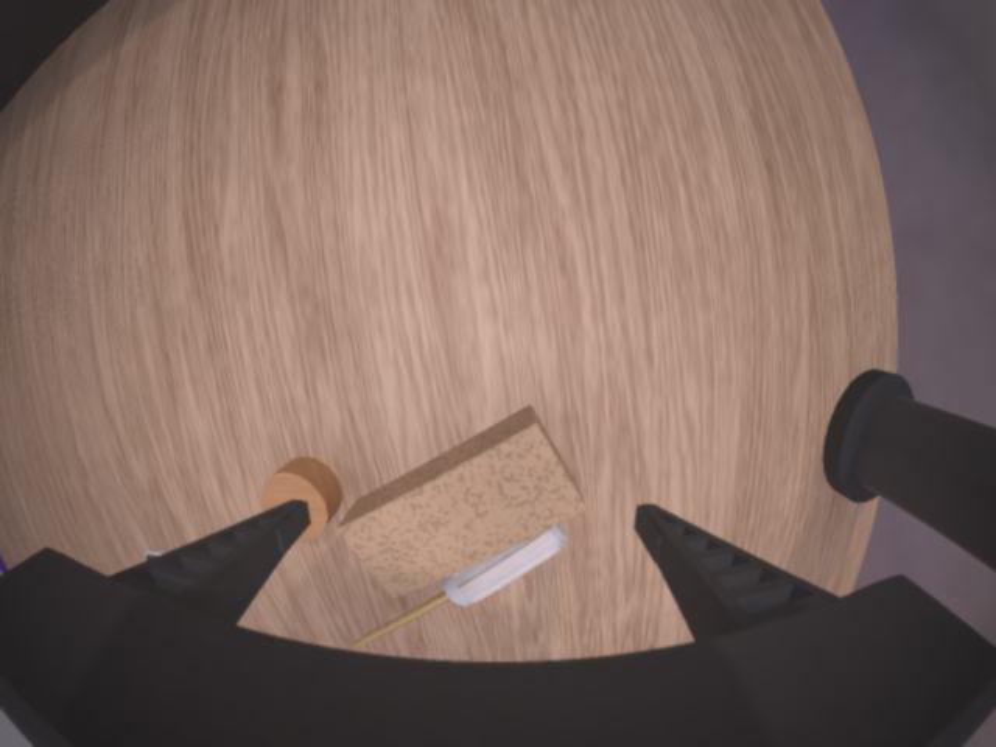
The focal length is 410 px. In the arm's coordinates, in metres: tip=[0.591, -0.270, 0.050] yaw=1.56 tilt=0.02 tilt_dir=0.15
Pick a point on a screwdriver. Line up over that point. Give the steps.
Screwdriver: at (481, 578)
Where the gripper would land: (475, 465)
Error right in the picture ≈ 0.001 m
Error up in the picture ≈ -0.067 m
Picture right, in the arm's axes = (cos(yaw), sin(yaw)) = (cos(1.56), sin(1.56)) = (0.011, 1.000)
Picture up, in the arm's axes = (-sin(yaw), cos(yaw)) = (-1.000, 0.011)
Move = error right × picture right + error up × picture up = 0.001 × (0.011, 1.000) + (-0.067) × (-1.000, 0.011) = (0.067, 0.000) m
Goal = tip + move = (0.591, -0.270) + (0.067, 0.000) = (0.658, -0.270) m
Length of the move = √(0.067² + 0.000²) = 0.067 m
Lined up before moving (within 0.02 m)? 0.067 ≥ 0.02, so no
